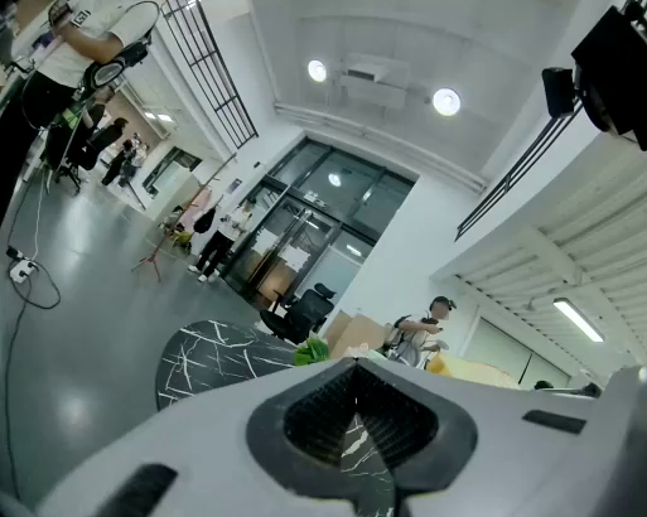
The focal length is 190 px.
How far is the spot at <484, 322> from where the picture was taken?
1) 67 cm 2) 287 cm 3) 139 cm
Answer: 2
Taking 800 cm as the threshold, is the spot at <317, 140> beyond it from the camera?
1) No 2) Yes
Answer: 1
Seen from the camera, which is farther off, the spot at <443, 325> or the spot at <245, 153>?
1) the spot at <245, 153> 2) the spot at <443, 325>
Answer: 1
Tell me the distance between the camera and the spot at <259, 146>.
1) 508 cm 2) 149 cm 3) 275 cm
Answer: 1
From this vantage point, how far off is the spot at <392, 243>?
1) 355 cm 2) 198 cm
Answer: 1
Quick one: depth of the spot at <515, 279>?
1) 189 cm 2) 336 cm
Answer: 1
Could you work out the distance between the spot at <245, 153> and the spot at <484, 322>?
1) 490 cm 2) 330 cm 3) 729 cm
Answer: 3
